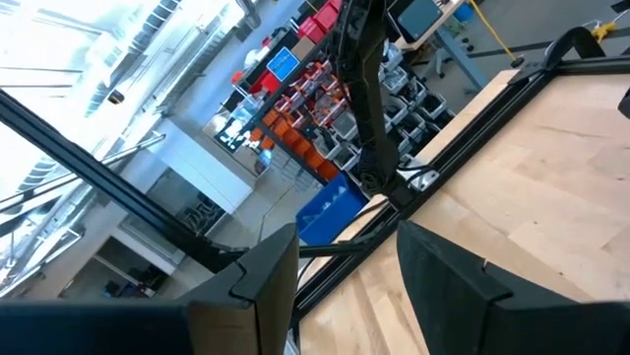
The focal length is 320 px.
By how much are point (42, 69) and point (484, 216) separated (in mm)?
4450

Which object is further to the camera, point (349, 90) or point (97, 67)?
point (97, 67)

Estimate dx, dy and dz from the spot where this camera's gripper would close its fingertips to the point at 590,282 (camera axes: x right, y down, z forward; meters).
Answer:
(0.274, 0.088, 0.220)

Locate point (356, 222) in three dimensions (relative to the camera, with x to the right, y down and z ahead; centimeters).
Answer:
(10.3, 10.9, 81.8)

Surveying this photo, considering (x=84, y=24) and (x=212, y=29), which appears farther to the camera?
(x=212, y=29)

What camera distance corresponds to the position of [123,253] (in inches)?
201.91

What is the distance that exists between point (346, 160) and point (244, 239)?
10.820 ft

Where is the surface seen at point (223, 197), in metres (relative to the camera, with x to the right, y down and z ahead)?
(-1.546, 0.299, 5.308)

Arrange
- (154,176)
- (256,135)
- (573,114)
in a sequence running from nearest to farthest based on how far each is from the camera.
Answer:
1. (573,114)
2. (256,135)
3. (154,176)

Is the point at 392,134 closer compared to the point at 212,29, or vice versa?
the point at 392,134

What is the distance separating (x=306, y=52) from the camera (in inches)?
87.65

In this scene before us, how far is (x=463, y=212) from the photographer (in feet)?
1.795

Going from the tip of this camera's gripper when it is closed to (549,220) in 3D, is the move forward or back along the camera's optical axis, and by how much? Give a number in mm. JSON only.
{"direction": "forward", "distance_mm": 301}

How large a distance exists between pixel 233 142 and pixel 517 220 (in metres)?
4.980

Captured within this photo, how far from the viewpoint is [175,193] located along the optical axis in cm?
528.6

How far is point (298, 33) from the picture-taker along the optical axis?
7.275ft

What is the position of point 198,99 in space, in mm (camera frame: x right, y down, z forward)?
(-1830, -1243, 4908)

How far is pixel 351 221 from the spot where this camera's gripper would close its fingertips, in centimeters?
74.2

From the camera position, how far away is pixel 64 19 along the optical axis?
10.336ft

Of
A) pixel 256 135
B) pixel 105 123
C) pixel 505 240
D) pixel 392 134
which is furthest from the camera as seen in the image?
pixel 105 123

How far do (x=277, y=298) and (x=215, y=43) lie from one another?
5235 millimetres

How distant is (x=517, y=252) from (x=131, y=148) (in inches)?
213.06

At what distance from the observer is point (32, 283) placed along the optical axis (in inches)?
191.82

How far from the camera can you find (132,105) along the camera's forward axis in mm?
4310

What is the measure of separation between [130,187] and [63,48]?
3.944m

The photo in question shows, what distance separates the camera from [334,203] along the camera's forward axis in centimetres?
242.4

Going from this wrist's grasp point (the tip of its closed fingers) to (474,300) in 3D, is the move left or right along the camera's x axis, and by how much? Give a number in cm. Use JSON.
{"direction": "right", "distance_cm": 2.1}
